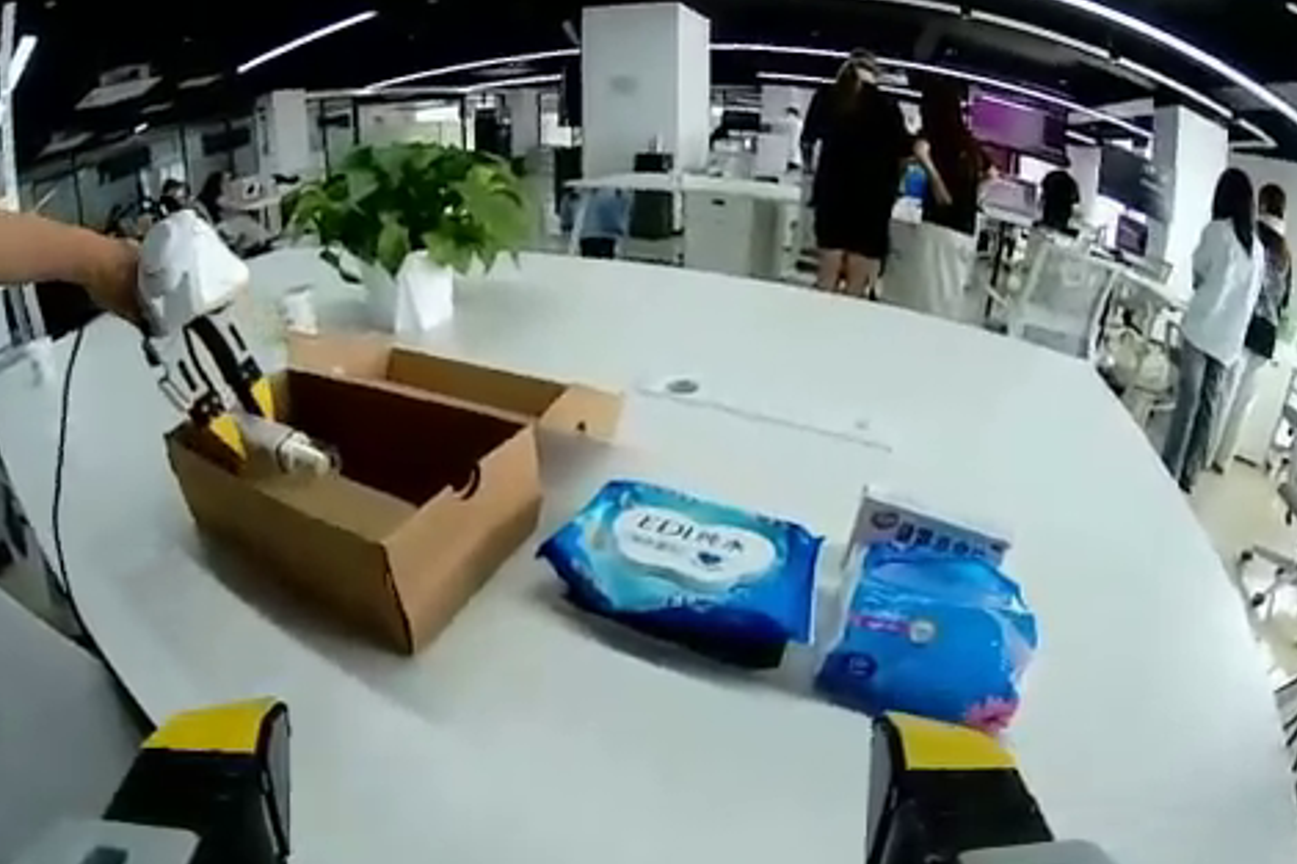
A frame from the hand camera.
End to end, the smaller blue pack at (707, 575) spans about 17 centimetres.
In this image, the depth of the blue wipes pack at (939, 630) is roughly 27 centimetres.
The box at (387, 539) and the blue wipes pack at (939, 630) sit about 31 centimetres from each other.
